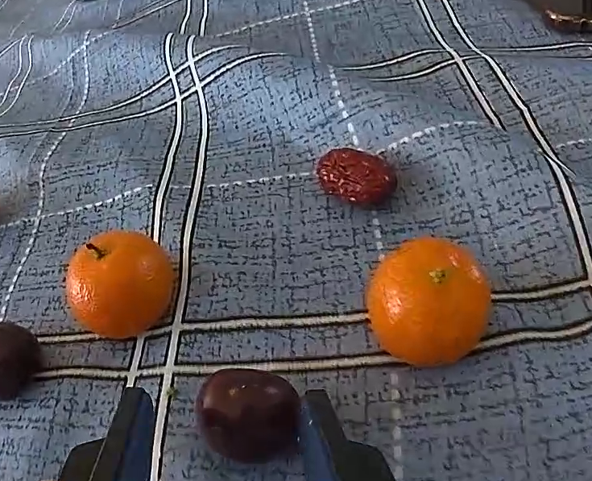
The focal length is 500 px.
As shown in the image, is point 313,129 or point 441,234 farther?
point 313,129

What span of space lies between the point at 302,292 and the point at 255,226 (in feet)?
0.120

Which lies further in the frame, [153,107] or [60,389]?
[153,107]

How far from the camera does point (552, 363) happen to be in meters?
0.128

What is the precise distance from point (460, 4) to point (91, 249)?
25.5 centimetres

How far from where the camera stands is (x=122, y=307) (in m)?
0.150

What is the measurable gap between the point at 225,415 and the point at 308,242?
7.6 cm

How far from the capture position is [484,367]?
5.28 inches

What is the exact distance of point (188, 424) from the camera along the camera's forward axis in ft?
0.456

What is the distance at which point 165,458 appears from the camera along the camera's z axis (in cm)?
13.2

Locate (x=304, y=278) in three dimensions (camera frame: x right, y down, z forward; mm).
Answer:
(3, 13, 169)

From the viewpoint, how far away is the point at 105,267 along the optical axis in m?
0.150

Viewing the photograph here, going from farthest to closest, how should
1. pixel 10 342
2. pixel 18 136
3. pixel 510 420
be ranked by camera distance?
pixel 18 136 > pixel 10 342 > pixel 510 420

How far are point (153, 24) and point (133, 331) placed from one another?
0.852 ft

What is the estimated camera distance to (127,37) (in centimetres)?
28.1

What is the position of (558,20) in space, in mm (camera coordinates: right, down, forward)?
(152, -124, 231)

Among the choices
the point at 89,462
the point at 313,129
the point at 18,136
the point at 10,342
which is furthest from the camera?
the point at 18,136

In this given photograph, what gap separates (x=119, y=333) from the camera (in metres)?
0.156

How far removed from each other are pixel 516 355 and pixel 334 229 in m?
0.078

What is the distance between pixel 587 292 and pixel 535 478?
0.061 metres

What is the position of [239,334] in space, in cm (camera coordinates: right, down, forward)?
(-1.8, 3.1, 15.8)

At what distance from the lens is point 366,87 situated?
0.649 feet

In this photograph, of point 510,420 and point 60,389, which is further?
point 60,389
